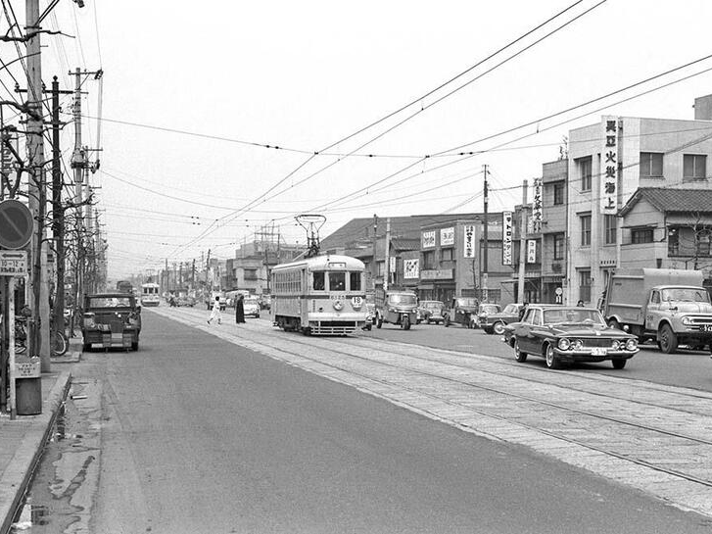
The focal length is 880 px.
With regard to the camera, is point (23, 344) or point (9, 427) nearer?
point (9, 427)

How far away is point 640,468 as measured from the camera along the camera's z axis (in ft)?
30.3

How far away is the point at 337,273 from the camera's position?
3843 cm

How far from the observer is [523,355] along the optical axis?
79.0ft

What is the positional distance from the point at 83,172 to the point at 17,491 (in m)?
42.8

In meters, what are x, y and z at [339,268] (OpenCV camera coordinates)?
(-0.72, 0.09, 38.49)

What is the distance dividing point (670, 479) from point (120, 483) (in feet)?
17.8

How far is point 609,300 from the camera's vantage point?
3353 centimetres

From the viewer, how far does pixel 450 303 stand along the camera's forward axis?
3015 inches

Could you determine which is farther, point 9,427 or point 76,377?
point 76,377

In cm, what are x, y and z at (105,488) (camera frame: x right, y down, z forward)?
(-246, 217, 863)

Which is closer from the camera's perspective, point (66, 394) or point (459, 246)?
point (66, 394)

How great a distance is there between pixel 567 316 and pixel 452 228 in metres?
56.1

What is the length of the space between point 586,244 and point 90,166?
30421 mm

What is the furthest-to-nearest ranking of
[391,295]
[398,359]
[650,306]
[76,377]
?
[391,295]
[650,306]
[398,359]
[76,377]

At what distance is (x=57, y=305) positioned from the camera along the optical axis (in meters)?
26.5

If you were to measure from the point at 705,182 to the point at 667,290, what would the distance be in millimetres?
26451

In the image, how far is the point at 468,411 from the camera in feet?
45.5

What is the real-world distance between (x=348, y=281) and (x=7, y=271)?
26.5m

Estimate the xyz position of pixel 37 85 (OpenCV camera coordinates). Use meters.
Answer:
(-7.40, -4.21, 20.43)

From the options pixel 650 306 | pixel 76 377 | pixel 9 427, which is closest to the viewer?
pixel 9 427

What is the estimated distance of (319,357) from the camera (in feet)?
85.5

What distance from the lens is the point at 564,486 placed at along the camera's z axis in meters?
8.39
